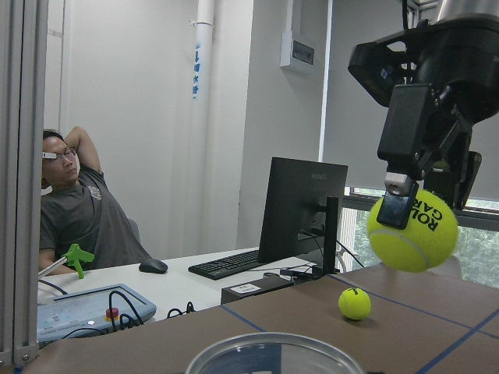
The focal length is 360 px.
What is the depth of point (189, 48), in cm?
281.0
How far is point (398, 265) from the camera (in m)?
0.284
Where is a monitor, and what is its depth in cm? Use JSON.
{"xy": [297, 229], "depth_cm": 118.7}
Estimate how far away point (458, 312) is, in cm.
88.2
